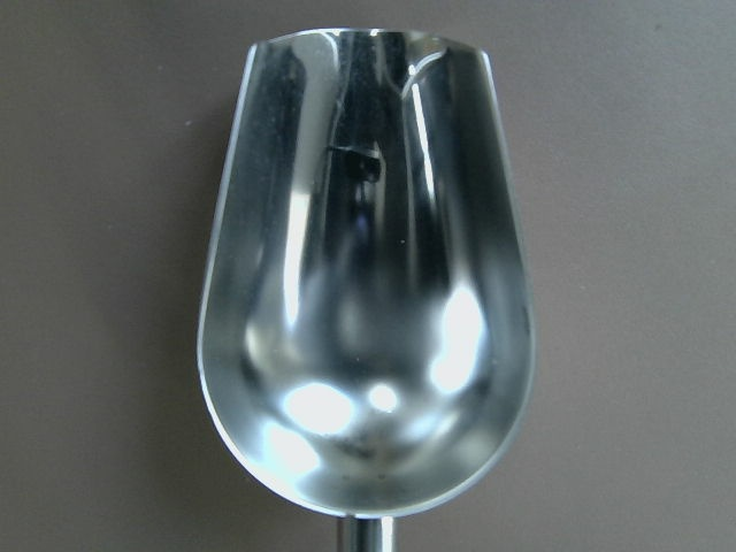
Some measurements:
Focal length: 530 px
The segment joining the scoop @ (365, 298) and point (99, 193) has a length of 105 millimeters.
Comparing how far point (99, 193) and the scoop @ (365, 298) are from the camera, the farther is point (99, 193).
In camera coordinates, point (293, 343) has a depth of 160 millimeters.
Of point (143, 59) and point (534, 505), the camera is farther from point (534, 505).
Along the camera's viewing axis, point (267, 422) is 158 millimeters out.
